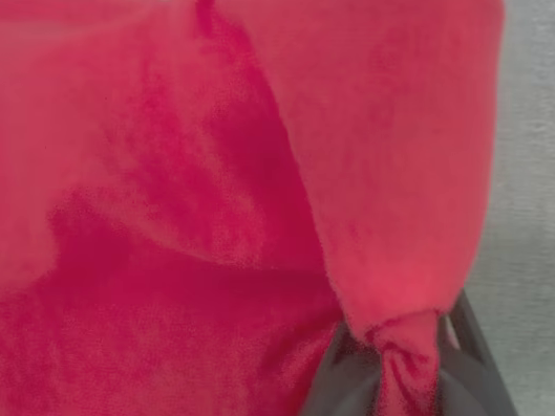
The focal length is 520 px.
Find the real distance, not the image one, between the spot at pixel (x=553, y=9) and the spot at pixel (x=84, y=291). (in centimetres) The estimated distance from the spot at pixel (x=84, y=291) to the spot at pixel (x=553, y=9) is 19.7 cm.
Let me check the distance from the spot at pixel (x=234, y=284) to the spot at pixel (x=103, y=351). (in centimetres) The Euclidean distance from the spot at pixel (x=234, y=284) to the spot at pixel (x=103, y=351) measures 4.1 cm.
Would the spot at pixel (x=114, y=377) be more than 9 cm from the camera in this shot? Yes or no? Yes.
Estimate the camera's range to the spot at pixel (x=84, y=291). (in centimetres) The spot at pixel (x=84, y=291) lies at roughly 15.9 cm from the camera.
